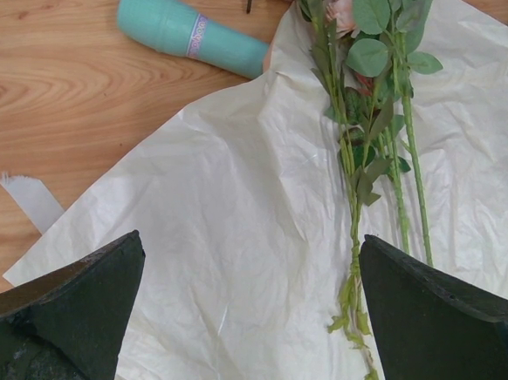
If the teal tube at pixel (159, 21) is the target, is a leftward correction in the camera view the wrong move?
no
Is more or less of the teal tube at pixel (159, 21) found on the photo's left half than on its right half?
more
